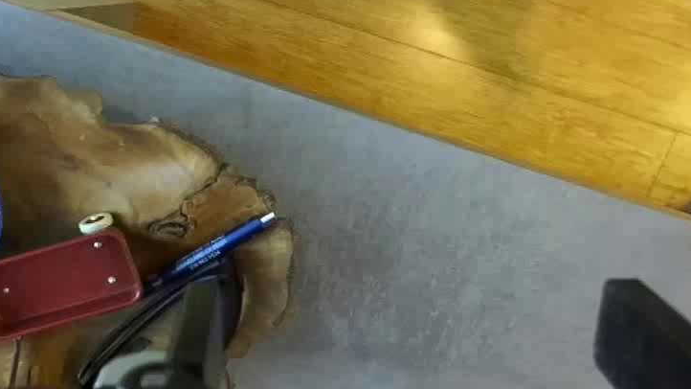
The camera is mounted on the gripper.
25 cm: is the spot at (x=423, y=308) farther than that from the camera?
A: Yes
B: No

A: Yes

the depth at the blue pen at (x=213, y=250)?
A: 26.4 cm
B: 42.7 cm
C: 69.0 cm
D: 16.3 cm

B: 42.7 cm

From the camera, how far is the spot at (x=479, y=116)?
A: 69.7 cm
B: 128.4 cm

B: 128.4 cm

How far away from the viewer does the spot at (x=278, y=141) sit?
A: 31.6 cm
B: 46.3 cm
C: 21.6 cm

B: 46.3 cm

